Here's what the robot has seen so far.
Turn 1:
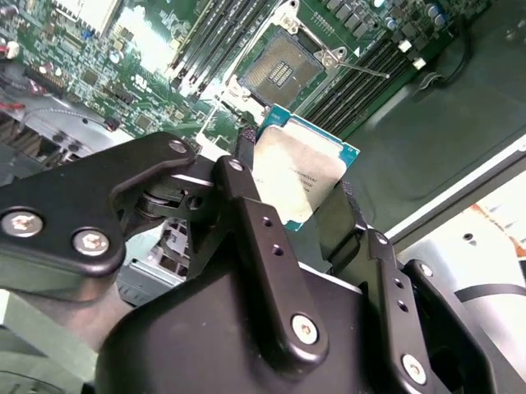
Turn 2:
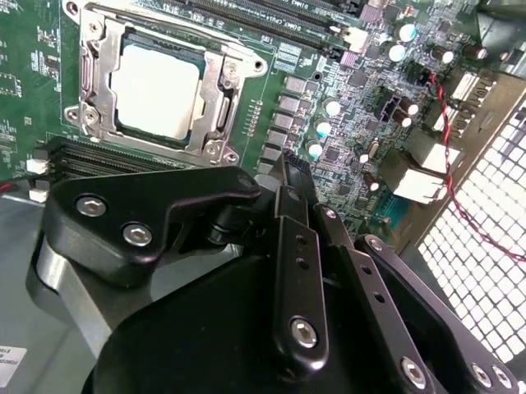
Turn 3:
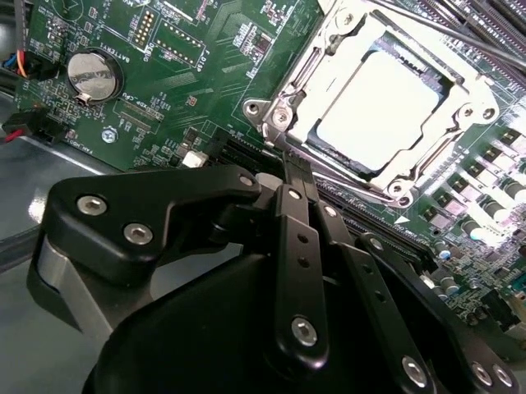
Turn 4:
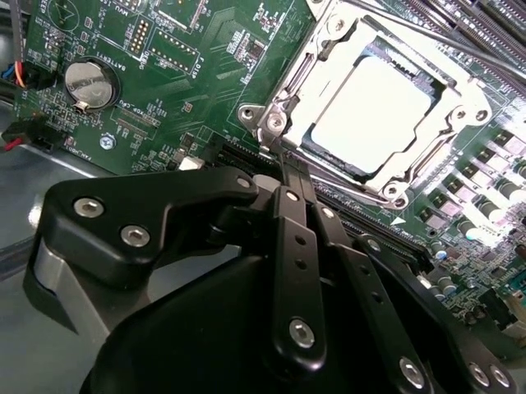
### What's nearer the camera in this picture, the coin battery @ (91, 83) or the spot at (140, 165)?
The coin battery @ (91, 83)

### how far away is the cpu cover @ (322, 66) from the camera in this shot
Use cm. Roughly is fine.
13 centimetres

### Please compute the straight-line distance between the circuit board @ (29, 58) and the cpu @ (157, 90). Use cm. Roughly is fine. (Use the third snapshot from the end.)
7 centimetres

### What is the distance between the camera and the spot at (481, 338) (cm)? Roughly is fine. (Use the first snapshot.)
9 centimetres

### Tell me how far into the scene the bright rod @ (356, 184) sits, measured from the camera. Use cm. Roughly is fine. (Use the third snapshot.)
16 centimetres

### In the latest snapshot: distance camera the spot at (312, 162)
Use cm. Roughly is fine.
16 centimetres

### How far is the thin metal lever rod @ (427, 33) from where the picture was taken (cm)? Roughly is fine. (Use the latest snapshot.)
13 centimetres

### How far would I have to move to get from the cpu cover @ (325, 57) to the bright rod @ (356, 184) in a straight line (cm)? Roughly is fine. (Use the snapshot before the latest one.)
6 centimetres

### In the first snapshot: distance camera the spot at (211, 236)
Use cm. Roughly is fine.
10 centimetres

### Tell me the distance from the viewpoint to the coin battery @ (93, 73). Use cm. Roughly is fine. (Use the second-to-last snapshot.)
14 centimetres

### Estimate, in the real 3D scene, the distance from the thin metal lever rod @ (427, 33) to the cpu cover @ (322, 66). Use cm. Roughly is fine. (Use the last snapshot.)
4 centimetres

